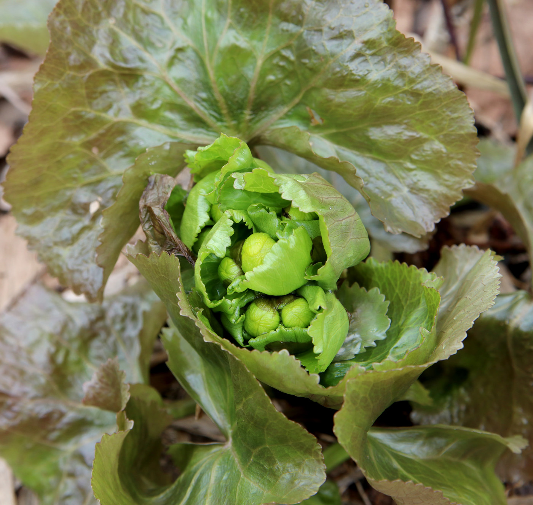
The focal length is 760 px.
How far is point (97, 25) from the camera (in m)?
0.275
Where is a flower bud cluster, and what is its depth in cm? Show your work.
Position in the image: (267, 250)
Edges: (213, 144), (323, 362)
Span in the image = √((323 - 213)² + (362 - 144)²) = 244 px
Real span ≈ 7.4 cm
Depth = focal length · real span / span in the image = 760 · 7.4 / 244 = 23.0 cm
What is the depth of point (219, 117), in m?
0.293
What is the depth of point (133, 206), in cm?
26.7
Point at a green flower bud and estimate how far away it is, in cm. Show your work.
Position in the image: (255, 250)
Edges: (242, 269), (267, 234)
Span in the image = √((267 - 242)² + (269 - 234)²) = 43 px
Real span ≈ 1.3 cm
Depth = focal length · real span / span in the image = 760 · 1.3 / 43 = 23.0 cm
